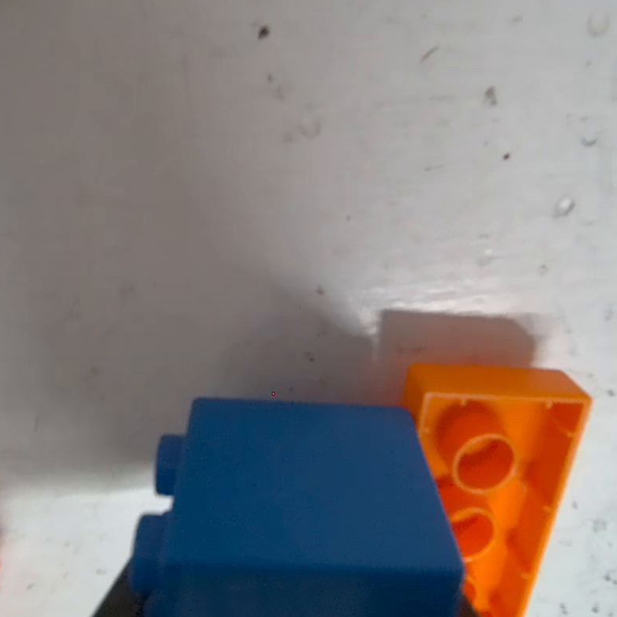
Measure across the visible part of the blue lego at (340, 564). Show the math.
True size: about 4.7 cm
Edge pixels: (133, 558), (463, 569)
Apparent size = sqrt((463 - 133)^2 + (569 - 558)^2) = 330 px
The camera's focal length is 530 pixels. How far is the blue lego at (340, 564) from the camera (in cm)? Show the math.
Depth = focal length * true size / apparent size = 530 * 4.7 / 330 = 7.5 cm
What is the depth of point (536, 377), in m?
0.104
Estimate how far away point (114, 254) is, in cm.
9.3
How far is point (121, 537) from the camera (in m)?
0.114
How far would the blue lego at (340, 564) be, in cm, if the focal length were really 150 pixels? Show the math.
Depth = focal length * true size / apparent size = 150 * 4.7 / 330 = 2.1 cm
